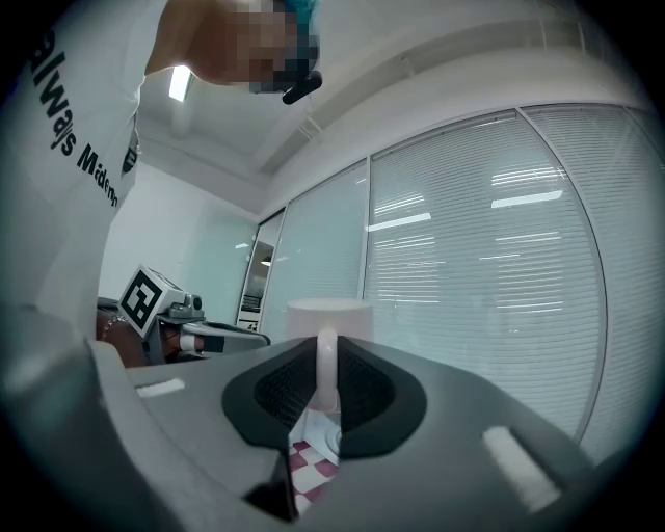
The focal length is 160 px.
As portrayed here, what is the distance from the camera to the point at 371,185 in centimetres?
106.2

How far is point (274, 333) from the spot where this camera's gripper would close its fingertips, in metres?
1.47

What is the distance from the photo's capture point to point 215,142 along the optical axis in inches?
86.81

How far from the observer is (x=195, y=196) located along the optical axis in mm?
2005

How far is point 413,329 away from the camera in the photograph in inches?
24.45

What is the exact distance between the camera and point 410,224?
781mm

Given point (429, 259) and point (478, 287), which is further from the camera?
point (429, 259)

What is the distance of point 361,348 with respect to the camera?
83mm

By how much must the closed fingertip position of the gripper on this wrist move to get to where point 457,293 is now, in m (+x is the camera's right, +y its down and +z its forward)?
(0.524, 0.071, 0.438)

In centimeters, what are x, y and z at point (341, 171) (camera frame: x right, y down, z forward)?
(7.8, -87.6, 136.8)

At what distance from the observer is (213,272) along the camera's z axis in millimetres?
2112

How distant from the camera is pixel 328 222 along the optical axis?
1.26m

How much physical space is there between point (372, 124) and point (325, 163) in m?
0.66

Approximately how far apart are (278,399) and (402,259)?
0.80 m

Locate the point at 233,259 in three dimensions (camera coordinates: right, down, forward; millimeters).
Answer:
(-1646, -74, 2329)

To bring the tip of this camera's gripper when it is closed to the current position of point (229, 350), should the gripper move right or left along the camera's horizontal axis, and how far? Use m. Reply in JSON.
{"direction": "left", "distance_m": 0.110}

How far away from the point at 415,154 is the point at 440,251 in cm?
73.9

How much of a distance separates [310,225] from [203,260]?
1.92m

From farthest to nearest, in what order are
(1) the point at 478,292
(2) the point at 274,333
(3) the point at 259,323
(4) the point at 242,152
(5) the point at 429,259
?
1. (4) the point at 242,152
2. (3) the point at 259,323
3. (2) the point at 274,333
4. (5) the point at 429,259
5. (1) the point at 478,292

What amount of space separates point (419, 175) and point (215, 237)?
2.80 meters

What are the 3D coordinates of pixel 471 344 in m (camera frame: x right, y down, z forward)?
(0.533, 0.312, 0.447)

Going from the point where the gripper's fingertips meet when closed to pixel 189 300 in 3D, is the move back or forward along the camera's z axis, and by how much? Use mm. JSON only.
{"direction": "forward", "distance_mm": 84}

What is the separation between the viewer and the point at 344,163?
135.3 centimetres

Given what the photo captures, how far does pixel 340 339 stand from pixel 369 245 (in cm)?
86.4

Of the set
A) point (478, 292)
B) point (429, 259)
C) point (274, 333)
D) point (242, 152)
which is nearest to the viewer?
point (478, 292)

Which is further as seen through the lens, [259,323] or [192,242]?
[192,242]

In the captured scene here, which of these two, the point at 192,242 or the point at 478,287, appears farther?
the point at 192,242
